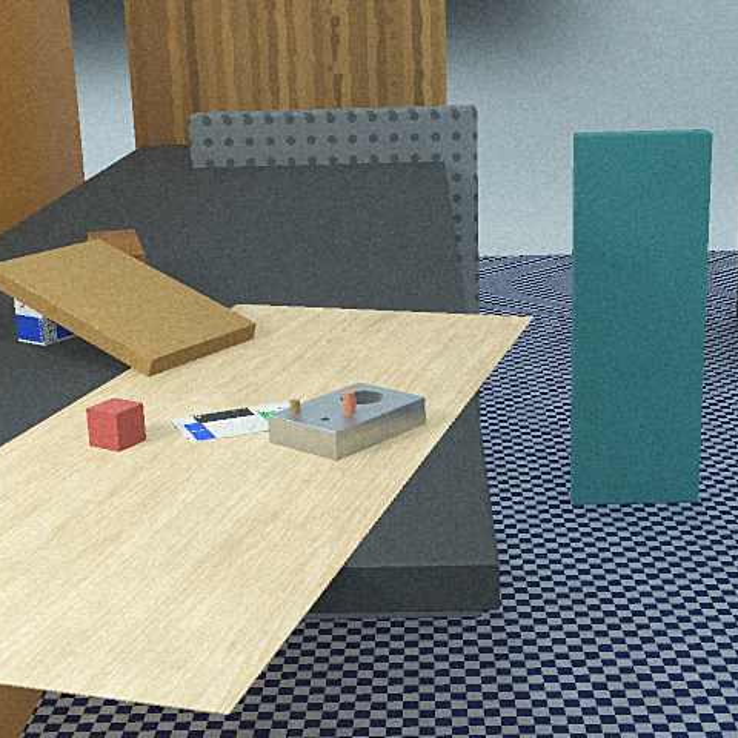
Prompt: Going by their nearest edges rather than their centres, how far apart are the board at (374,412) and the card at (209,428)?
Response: about 0.5 cm

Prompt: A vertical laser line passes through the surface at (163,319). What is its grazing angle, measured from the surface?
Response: about 72°

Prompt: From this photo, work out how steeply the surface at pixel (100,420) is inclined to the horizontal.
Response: about 89°

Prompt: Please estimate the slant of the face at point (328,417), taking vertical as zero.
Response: about 90°

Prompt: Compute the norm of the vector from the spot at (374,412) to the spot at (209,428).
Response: about 11.9 cm

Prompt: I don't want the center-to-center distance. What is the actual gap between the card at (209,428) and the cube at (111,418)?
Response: about 2.5 cm

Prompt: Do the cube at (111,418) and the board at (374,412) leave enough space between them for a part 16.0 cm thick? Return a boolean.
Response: false

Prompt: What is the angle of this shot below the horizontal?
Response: about 16°

